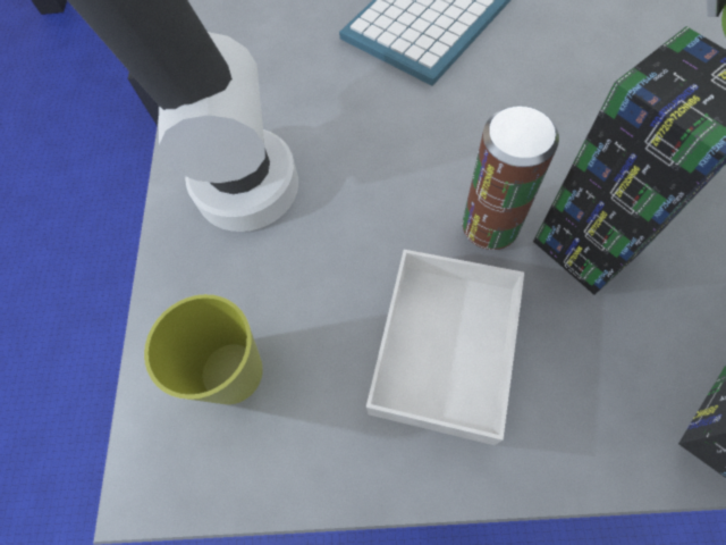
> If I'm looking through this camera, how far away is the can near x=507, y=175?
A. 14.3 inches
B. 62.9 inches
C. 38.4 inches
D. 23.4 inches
A
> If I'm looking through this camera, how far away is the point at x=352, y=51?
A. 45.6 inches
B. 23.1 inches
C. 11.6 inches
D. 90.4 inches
B
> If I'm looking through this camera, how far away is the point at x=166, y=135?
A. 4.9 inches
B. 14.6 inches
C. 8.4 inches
B
